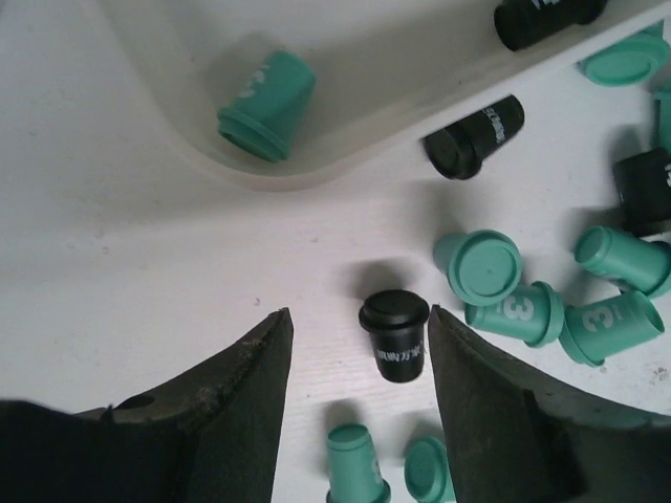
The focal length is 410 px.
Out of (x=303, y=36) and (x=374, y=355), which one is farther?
(x=374, y=355)

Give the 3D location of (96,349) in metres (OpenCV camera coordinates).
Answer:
(-0.126, 0.051, 0.214)

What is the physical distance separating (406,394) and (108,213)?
0.626ft

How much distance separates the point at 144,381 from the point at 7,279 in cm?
8.4

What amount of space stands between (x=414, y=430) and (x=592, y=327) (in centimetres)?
11.7

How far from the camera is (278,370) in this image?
0.123 meters

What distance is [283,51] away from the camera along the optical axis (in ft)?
0.592

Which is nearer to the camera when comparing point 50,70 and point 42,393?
point 50,70

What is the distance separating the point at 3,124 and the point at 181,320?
12.3cm

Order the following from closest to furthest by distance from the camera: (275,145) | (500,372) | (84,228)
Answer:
(500,372) → (275,145) → (84,228)

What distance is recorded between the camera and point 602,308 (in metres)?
0.219

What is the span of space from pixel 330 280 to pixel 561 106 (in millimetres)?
159

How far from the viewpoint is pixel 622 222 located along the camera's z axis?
0.790 feet

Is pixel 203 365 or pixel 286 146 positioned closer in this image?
pixel 203 365

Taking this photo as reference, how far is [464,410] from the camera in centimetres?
10.2

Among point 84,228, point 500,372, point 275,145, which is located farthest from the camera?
point 84,228

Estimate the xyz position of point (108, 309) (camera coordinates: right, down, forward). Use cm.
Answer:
(-11.8, 2.9, 21.1)

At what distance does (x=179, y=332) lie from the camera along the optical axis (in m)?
0.218

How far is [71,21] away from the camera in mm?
185

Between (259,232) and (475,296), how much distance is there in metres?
0.112

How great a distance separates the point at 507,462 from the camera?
0.252 ft

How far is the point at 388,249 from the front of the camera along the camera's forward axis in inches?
8.88

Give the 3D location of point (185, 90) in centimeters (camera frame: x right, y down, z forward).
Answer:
(-7.2, -7.7, 19.4)
